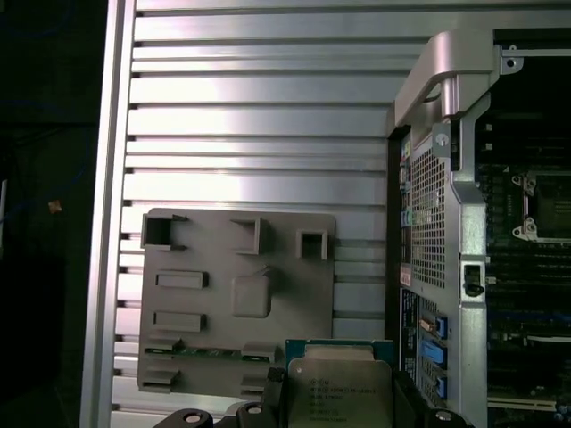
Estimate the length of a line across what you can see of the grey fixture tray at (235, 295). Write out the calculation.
True size ≈ 21.5 cm
Opposite edges: (143, 301), (332, 307)
Size in pixels = √((332 - 143)² + (307 - 301)²) = 189 px
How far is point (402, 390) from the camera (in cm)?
11.3
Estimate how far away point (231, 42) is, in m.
0.42
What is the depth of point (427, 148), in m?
0.29
